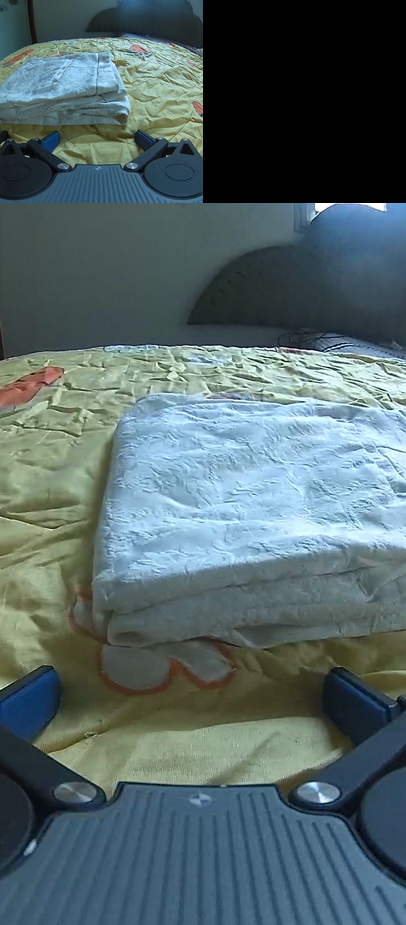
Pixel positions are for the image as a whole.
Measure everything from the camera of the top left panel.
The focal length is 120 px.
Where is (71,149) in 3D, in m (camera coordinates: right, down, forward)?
(-0.034, 0.054, 0.121)

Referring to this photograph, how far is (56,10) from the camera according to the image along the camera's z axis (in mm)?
1057

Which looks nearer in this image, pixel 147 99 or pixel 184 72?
pixel 147 99

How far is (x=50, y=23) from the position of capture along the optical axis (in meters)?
1.16

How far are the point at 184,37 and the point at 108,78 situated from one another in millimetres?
1761

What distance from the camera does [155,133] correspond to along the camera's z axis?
0.462 feet

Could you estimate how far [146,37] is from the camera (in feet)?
3.56

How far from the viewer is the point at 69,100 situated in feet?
0.52

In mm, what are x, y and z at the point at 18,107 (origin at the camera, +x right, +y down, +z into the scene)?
(-125, 8, 144)

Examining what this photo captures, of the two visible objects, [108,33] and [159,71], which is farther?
[108,33]

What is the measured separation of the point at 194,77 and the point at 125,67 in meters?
0.24

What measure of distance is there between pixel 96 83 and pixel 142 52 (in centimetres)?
32.4

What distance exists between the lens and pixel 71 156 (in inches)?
4.44

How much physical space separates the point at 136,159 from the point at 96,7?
153.9cm

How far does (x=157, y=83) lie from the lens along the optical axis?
0.24 metres

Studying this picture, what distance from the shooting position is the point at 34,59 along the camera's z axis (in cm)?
30.2

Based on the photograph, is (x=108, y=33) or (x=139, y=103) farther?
(x=108, y=33)
